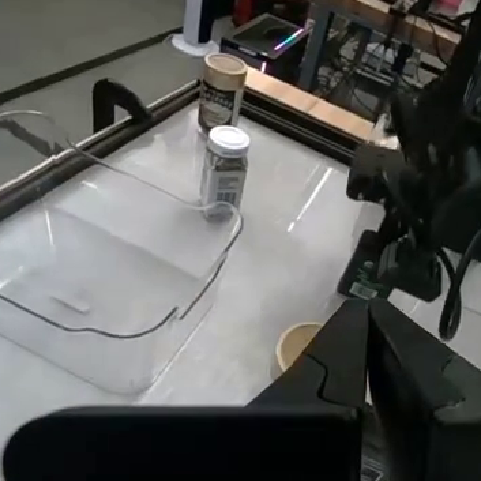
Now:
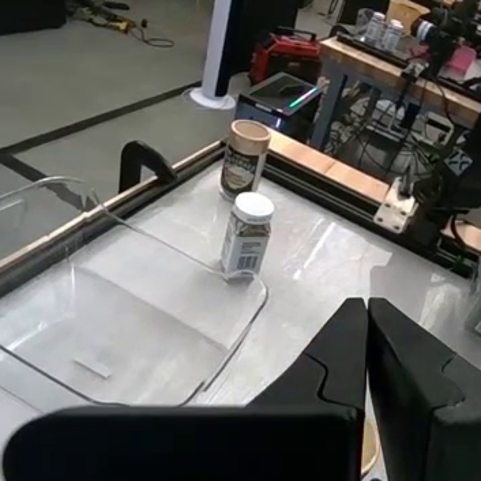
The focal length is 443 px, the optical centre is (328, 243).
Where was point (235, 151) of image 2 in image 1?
[210, 87]
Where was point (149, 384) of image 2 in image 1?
[128, 317]
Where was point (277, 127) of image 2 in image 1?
[262, 71]
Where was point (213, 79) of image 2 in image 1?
[195, 24]
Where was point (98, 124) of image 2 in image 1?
[77, 75]
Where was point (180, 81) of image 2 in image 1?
[160, 26]
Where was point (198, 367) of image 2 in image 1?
[175, 298]
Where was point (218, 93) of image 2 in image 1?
[201, 39]
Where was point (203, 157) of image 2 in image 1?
[179, 96]
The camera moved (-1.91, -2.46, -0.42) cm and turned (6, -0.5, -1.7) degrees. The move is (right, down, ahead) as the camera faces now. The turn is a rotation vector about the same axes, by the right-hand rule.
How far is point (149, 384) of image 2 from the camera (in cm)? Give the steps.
In image 1: (128, 317)
Lens distortion: small
Without the rotation = (128, 317) rotated by (-6, 0.5, 1.7) degrees = (125, 359)
Parallax in y = 359 - 384 = -25 px
Pixels from centre = 359 - 243 = 116 px
Depth = (focal length × move down - pixels from centre × move ahead) / parallax = (443 × (-2.46) - 116 × (-0.42)) / (-25) = (-1089.78 - (-48.72)) / (-25) = -1041.06 / (-25) = 41.6 cm
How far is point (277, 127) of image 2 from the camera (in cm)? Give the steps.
In image 1: (262, 71)
Lens distortion: small
Without the rotation = (262, 71) rotated by (-6, 0.5, 1.7) degrees = (272, 121)
Parallax in y = 121 - 127 = -6 px, too small to triangulate
Depth ≈ 188.4 cm
